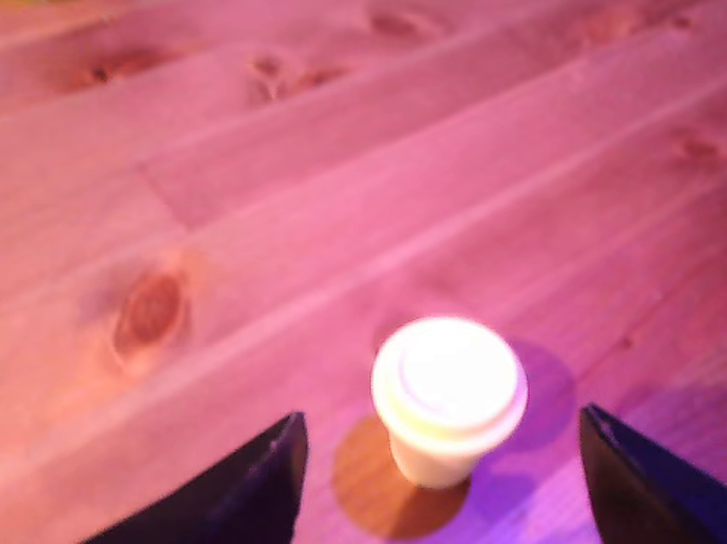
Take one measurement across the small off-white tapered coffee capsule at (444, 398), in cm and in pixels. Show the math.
True size ≈ 3.5 cm
Edge pixels: (383, 422), (522, 370)
Size in the image = √((522 − 383)² + (422 − 370)²) = 148 px
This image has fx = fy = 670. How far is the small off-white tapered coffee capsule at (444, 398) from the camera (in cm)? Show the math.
Depth = focal length × true size ÷ size in the image = 670 × 3.5 ÷ 148 = 15.8 cm
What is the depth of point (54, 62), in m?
0.286
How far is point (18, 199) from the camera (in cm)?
23.7
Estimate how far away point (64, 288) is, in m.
0.216
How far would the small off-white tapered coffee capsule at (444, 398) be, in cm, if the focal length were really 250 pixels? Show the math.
Depth = focal length × true size ÷ size in the image = 250 × 3.5 ÷ 148 = 5.9 cm
